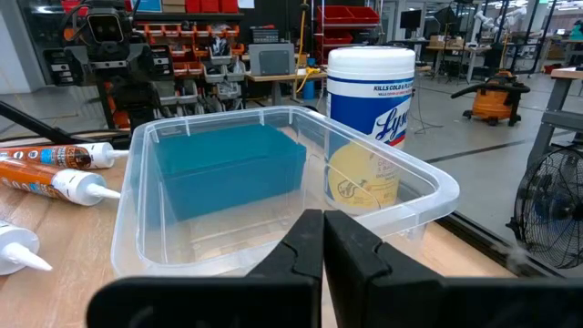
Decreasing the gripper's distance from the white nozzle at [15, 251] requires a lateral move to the left.
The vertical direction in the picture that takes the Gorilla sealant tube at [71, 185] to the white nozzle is down.
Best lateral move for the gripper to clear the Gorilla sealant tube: right.
